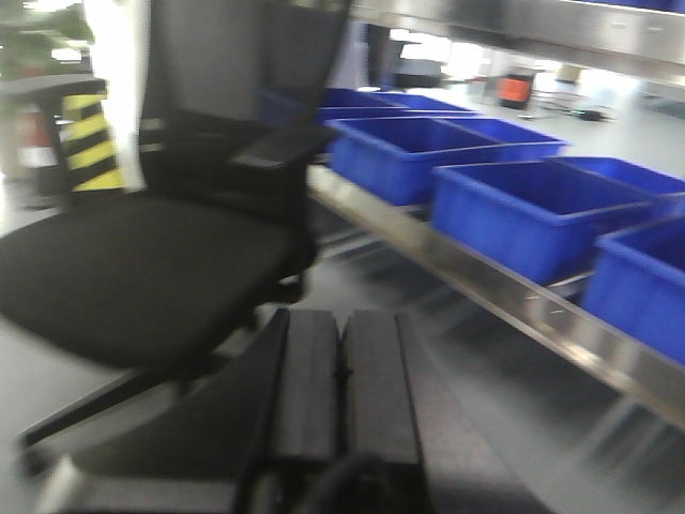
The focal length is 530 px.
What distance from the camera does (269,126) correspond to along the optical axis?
1.09 metres

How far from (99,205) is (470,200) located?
0.83 metres

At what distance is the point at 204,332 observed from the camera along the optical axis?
792mm

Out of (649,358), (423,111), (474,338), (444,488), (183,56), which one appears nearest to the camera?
(444,488)

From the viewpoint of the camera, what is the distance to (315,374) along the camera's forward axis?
9.8 centimetres

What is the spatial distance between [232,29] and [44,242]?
555 millimetres

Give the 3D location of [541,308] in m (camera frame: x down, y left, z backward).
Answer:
(0.144, -0.398, -1.011)

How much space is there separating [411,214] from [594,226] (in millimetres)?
454

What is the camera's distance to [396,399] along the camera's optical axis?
0.294 ft

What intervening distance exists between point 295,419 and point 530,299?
102.0cm

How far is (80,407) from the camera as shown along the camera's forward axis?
1.11 metres

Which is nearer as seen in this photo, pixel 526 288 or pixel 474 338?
pixel 526 288

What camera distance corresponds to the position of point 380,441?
80 mm

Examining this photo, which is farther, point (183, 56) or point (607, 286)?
point (183, 56)

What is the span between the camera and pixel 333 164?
1.66 m

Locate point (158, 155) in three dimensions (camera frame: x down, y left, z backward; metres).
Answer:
(-0.174, 0.388, -1.214)

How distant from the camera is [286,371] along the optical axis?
0.320 feet
